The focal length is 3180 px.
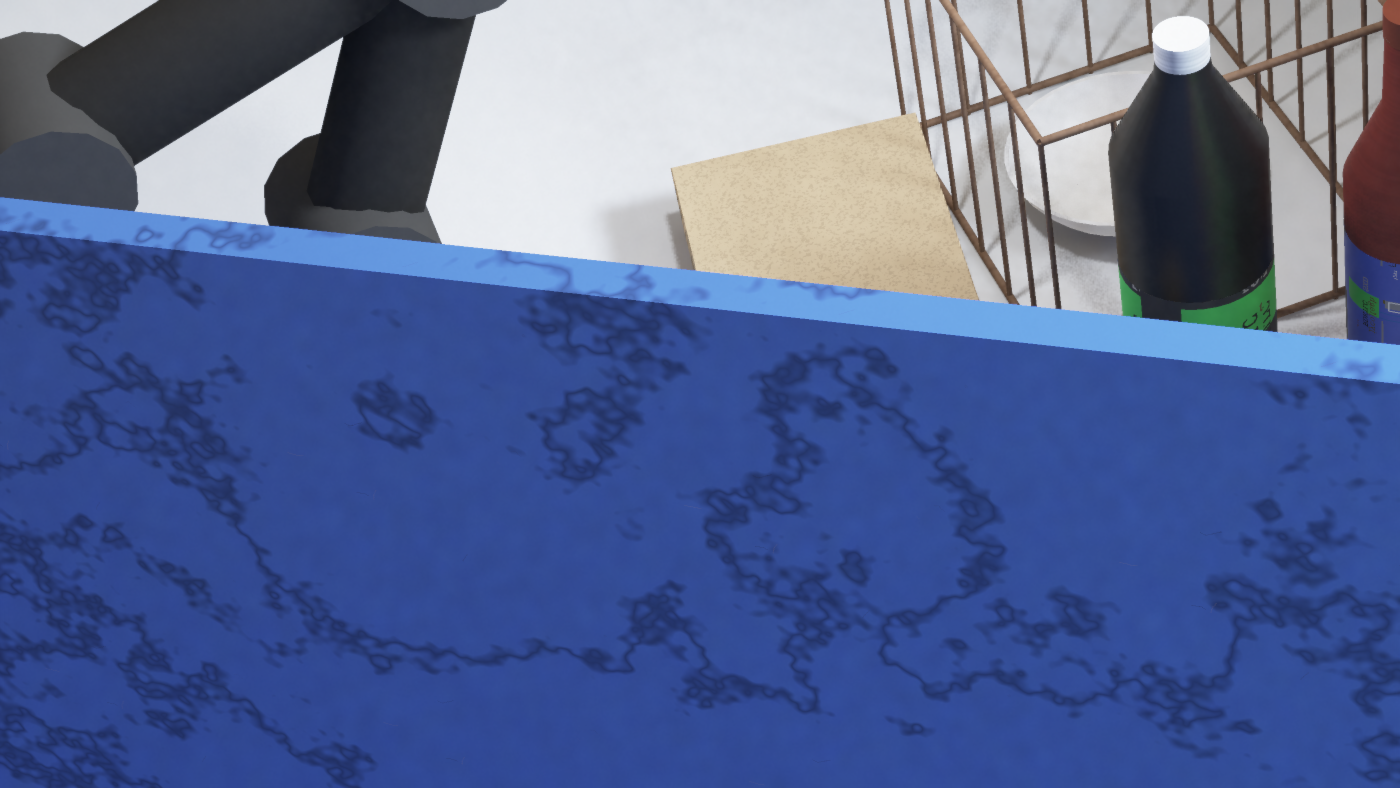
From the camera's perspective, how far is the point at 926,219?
2.015 m

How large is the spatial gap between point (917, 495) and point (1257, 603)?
0.142 metres

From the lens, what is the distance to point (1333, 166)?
1.908m

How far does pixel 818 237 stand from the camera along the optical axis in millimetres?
2019

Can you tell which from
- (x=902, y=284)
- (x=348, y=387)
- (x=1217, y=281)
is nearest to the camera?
(x=348, y=387)

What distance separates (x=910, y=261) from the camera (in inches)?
78.32

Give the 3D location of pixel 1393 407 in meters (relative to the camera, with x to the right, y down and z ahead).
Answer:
(0.254, 0.005, 1.165)

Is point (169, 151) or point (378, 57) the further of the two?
point (169, 151)

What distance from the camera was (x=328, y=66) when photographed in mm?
2320

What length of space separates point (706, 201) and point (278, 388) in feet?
2.395

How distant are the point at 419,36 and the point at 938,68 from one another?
352 mm

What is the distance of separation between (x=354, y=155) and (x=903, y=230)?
355mm

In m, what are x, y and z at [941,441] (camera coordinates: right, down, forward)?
(0.095, 0.019, 1.256)

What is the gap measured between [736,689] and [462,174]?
0.860m

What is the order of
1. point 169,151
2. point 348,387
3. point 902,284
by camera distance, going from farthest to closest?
point 169,151, point 902,284, point 348,387

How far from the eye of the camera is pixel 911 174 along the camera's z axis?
80.64 inches

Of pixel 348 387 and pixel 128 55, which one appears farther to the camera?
pixel 128 55

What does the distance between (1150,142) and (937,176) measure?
0.402 meters

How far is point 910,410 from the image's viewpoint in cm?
124.9

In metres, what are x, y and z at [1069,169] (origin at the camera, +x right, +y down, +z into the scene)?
(0.244, -0.148, 2.102)

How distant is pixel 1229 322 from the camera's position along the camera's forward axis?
70.47 inches

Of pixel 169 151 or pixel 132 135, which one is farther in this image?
pixel 169 151

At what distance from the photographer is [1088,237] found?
206.0 cm
